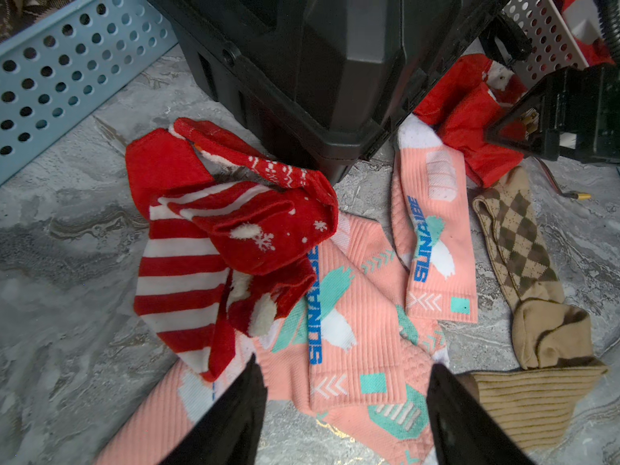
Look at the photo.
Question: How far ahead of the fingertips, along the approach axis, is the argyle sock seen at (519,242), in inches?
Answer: 8.6

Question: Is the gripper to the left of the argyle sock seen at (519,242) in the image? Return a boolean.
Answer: true

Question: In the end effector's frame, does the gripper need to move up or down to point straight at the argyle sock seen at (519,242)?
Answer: down

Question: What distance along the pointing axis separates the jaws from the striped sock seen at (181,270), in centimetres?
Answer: 12.4

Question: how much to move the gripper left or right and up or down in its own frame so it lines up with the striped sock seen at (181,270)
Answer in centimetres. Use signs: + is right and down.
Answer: (-13.9, 4.4)

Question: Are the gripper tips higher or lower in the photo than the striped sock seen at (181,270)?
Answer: lower

